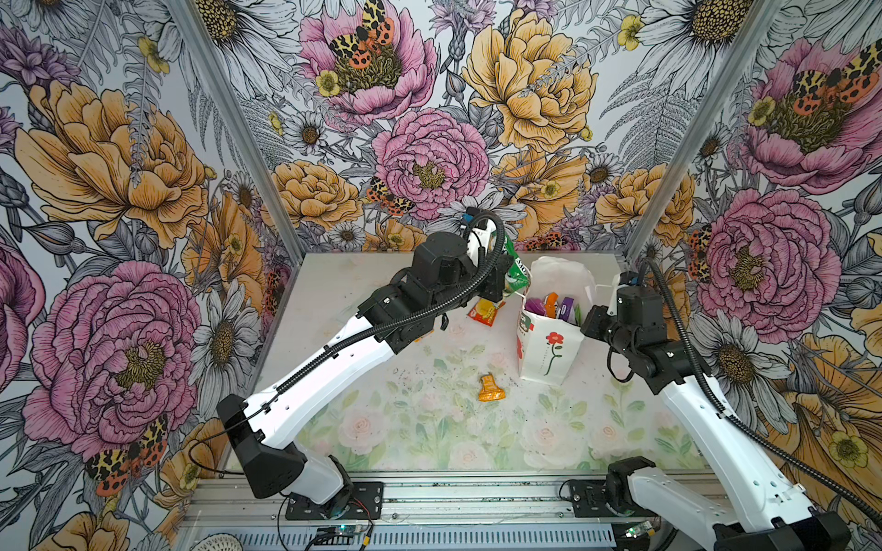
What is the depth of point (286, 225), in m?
1.13
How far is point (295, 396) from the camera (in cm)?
41.7
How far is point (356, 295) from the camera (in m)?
1.11
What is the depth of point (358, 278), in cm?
115.4
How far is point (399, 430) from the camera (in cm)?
85.1
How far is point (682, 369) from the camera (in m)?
0.50
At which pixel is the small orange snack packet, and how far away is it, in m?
(490, 392), 0.899 m
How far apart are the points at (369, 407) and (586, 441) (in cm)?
53.9
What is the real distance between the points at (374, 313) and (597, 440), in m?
0.68
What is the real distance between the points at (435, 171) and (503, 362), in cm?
58.5
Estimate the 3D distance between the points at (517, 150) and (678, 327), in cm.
68.0
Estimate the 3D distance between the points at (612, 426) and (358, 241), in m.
0.96
